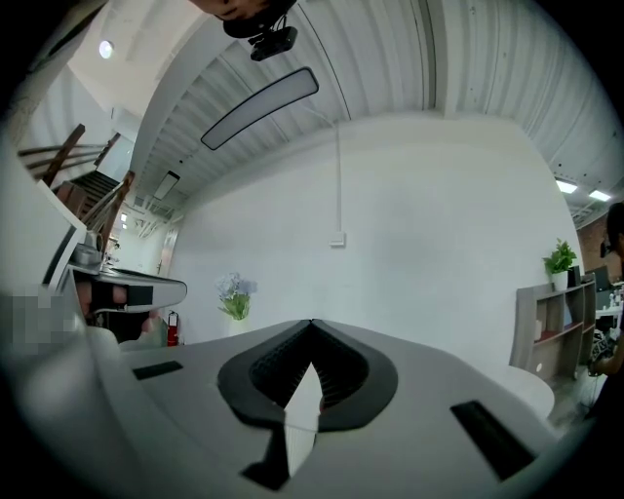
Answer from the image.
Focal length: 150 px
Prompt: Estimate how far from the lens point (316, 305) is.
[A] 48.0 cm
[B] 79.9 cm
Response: B

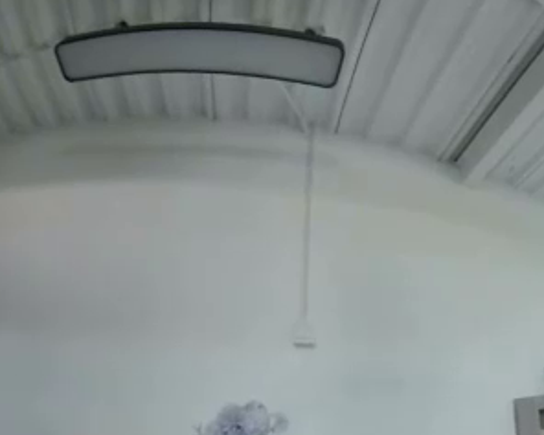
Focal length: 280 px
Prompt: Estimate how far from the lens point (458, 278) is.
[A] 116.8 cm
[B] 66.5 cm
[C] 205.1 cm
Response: A

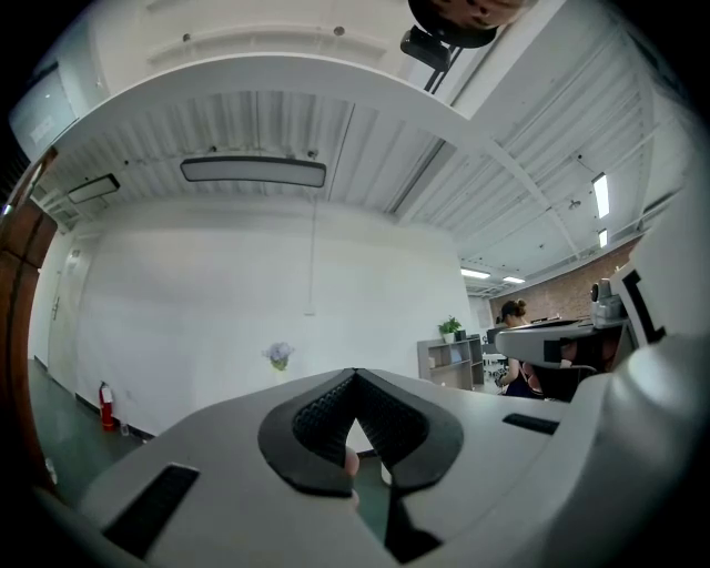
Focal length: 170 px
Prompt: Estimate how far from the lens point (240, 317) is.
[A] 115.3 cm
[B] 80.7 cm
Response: A

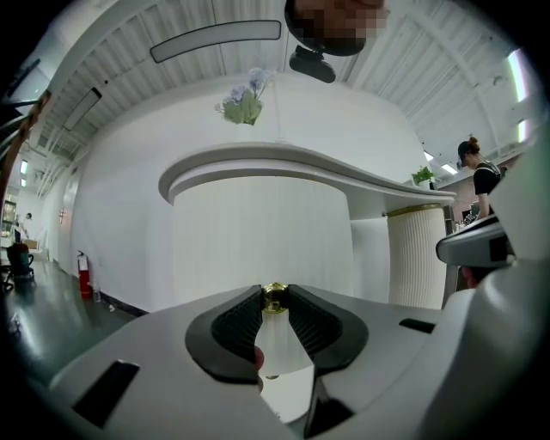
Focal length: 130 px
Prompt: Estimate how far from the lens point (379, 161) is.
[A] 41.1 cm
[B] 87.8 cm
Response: B

